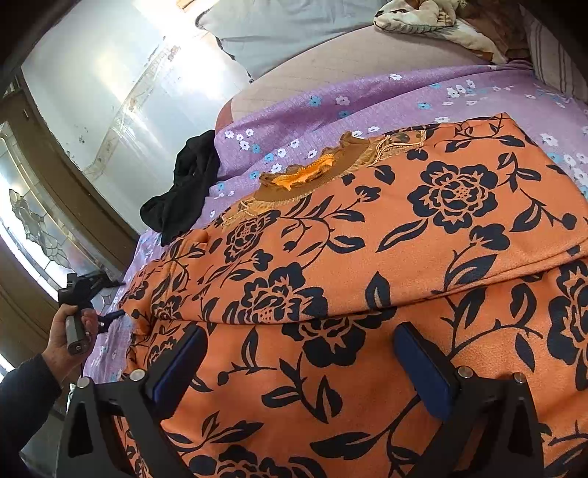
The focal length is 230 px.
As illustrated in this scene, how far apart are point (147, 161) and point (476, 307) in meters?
1.214

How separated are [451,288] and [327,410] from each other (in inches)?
3.27

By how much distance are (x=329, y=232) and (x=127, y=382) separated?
145mm

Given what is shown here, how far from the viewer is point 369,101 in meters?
0.338

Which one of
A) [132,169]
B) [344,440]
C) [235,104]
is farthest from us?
[132,169]

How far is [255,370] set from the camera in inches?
5.00

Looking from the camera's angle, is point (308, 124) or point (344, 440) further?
point (308, 124)

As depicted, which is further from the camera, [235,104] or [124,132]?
[124,132]

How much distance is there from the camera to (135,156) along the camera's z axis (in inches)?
32.28

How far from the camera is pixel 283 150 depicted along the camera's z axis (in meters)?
0.390

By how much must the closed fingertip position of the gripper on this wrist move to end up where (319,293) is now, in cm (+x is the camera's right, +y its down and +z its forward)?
(1.1, -1.6, 0.0)

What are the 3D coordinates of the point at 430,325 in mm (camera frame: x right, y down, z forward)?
(63, 32, 91)

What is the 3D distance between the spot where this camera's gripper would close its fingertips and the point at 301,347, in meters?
0.016

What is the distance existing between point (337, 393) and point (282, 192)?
0.240 metres

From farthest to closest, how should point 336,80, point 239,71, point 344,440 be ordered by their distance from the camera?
1. point 239,71
2. point 336,80
3. point 344,440

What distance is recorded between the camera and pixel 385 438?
0.066m

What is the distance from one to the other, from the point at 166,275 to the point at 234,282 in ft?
0.466

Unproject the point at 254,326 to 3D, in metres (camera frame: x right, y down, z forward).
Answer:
(-0.031, 0.049, 0.155)

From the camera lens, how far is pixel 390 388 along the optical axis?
0.083 m

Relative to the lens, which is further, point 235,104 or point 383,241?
point 235,104

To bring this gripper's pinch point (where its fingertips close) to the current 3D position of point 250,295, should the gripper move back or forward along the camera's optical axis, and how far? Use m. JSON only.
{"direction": "forward", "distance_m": 0.033}

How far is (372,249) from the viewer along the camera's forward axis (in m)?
0.126

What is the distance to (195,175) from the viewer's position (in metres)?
0.544

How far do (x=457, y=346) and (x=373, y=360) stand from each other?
0.135 feet

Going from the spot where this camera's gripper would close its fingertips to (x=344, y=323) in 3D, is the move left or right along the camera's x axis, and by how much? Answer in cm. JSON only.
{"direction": "right", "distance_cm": 2.5}

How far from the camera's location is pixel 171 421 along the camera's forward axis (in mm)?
113

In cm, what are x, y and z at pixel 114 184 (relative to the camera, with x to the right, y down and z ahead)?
(-103.8, -42.2, 92.4)
